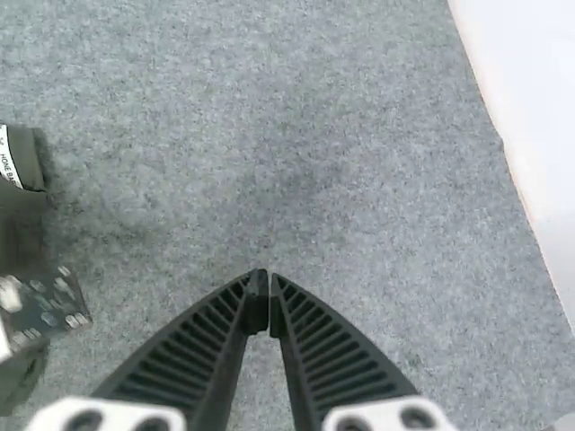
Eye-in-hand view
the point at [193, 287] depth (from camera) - 0.328 metres.
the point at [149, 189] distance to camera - 0.336 metres.
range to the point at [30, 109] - 0.322 metres.
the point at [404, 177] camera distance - 0.423 metres.
